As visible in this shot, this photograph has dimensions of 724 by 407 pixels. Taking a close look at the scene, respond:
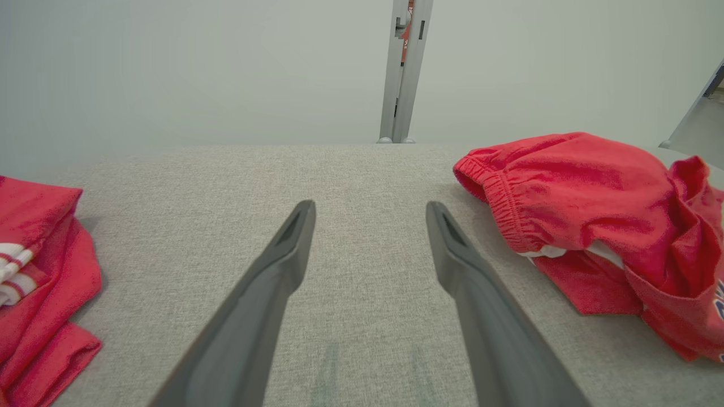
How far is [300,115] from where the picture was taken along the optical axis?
2.006ft

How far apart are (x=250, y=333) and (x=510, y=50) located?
0.745 m

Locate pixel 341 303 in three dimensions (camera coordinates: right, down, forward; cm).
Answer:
(-1.3, 6.9, 17.6)

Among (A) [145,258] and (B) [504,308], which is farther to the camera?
(A) [145,258]

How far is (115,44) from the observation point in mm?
470

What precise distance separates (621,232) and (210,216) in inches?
11.33

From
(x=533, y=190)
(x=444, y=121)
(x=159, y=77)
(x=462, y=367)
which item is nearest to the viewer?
(x=462, y=367)

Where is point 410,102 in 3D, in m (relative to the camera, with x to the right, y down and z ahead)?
(0.115, -0.218, 0.642)

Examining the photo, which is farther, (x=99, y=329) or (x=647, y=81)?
(x=647, y=81)

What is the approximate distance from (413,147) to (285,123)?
0.351m

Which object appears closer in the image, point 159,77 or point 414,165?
point 414,165

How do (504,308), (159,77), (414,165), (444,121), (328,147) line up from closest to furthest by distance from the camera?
1. (504,308)
2. (414,165)
3. (328,147)
4. (159,77)
5. (444,121)

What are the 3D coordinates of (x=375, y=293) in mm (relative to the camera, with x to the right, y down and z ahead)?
(9, 65, 183)

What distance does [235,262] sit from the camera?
0.196 metres

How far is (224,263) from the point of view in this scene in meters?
0.195

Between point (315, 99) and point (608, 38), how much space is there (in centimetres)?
71.8

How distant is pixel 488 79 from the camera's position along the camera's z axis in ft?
2.092

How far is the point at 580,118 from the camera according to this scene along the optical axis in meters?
0.747

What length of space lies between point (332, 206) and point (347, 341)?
4.71 inches

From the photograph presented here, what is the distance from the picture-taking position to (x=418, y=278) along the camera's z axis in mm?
194

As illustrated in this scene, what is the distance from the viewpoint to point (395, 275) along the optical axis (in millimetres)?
195

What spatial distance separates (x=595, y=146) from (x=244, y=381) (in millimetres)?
240

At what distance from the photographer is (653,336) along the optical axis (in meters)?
0.170
